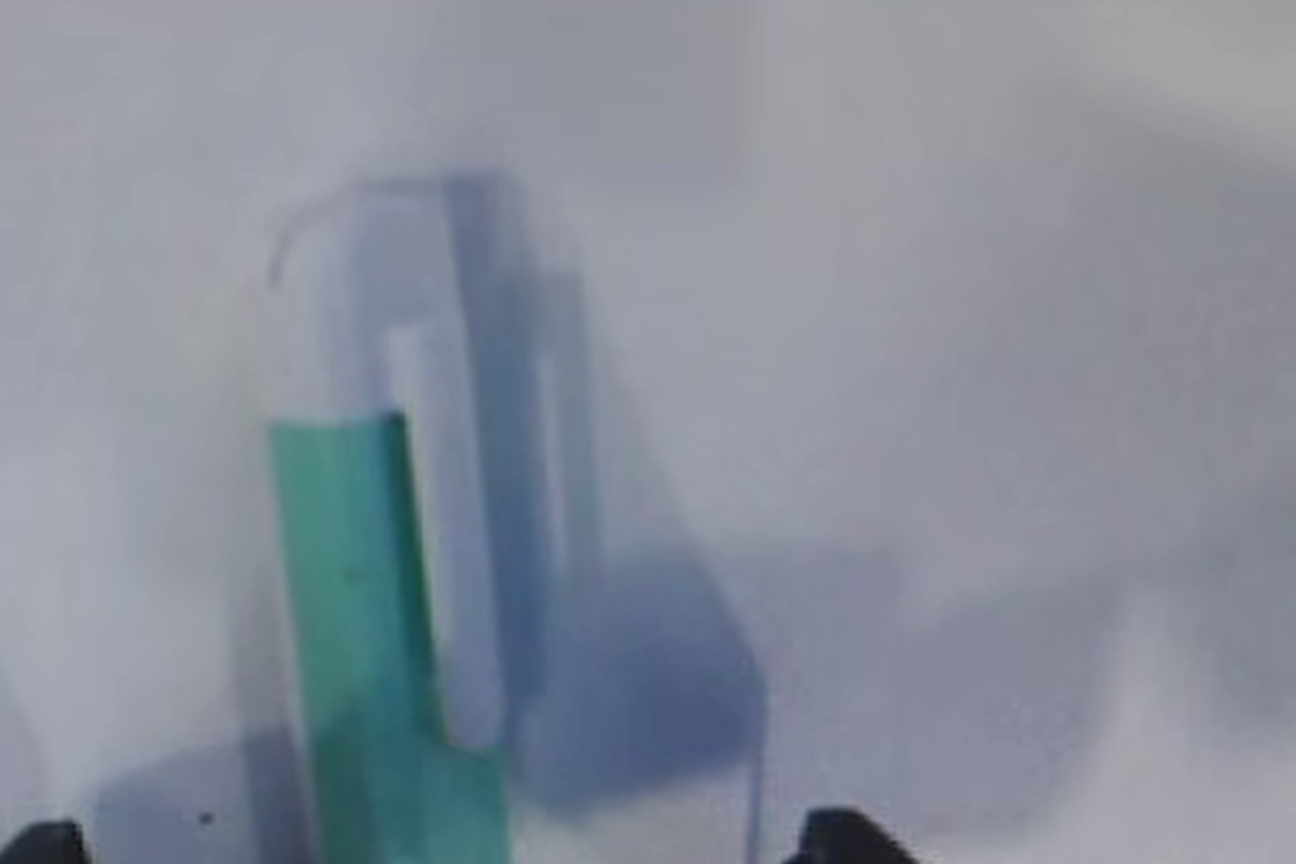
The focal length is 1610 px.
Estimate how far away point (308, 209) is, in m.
0.108
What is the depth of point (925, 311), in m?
0.113
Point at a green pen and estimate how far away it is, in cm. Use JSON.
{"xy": [370, 420], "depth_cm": 10.2}
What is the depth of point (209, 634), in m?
0.118
